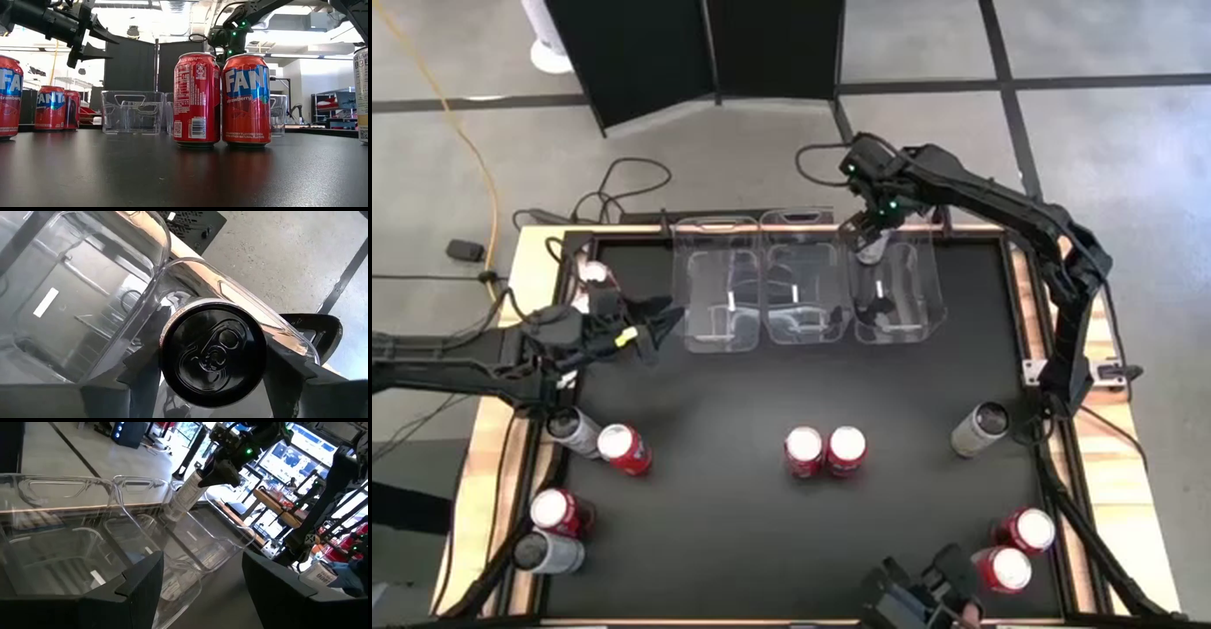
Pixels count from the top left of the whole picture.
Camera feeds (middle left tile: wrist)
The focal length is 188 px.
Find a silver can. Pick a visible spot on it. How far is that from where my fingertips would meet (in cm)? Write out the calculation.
Where the fingertips would meet: pixel (205, 347), depth ≈ 10.9 cm
Silver can: pixel (212, 352), depth ≈ 9.3 cm
Ahead = object depth − fingertip depth = 9.3 − 10.9 = -1.6 cm
Right of the fingertips ≈ 0.2 cm
Down from the fingertips ≈ -0.1 cm
Straight-line distance = √(ahead² + right² + down²) = √((-1.6)² + 0.2² + (-0.1)²) = 1.6 cm
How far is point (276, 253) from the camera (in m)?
1.188
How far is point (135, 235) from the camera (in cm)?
24.1
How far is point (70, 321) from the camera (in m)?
0.237
